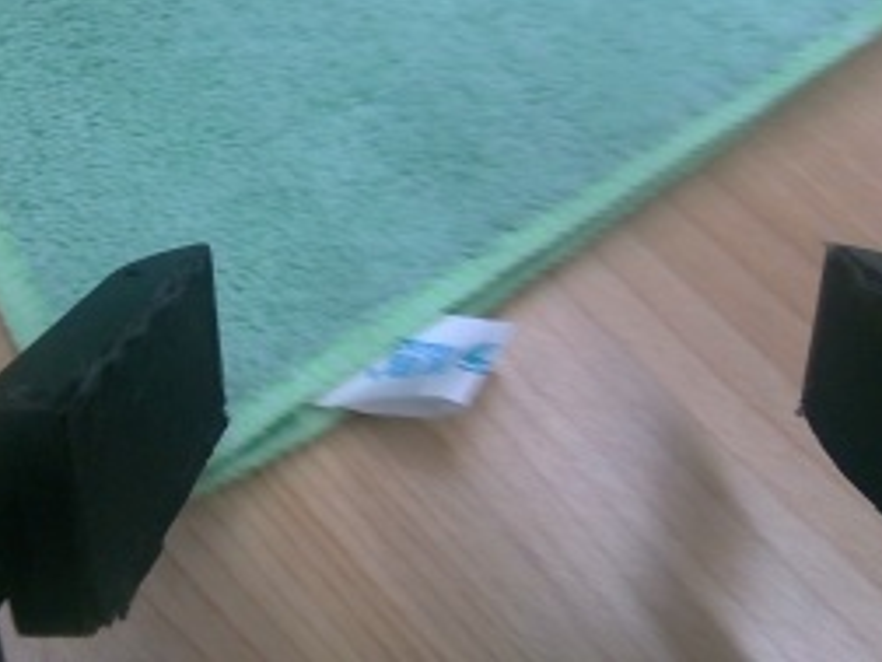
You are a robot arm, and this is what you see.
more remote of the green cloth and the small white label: green cloth
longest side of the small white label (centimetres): 2.8
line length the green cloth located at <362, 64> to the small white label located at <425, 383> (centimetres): 7.6
